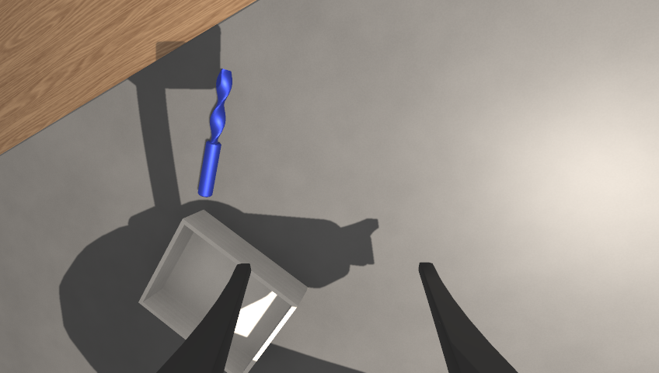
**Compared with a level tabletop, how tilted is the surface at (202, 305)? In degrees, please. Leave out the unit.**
0

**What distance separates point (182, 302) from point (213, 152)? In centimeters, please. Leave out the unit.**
12

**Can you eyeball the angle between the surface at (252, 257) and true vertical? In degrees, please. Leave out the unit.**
0

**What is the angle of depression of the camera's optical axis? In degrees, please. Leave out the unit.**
73

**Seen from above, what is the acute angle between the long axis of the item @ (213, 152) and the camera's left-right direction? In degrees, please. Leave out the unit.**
74

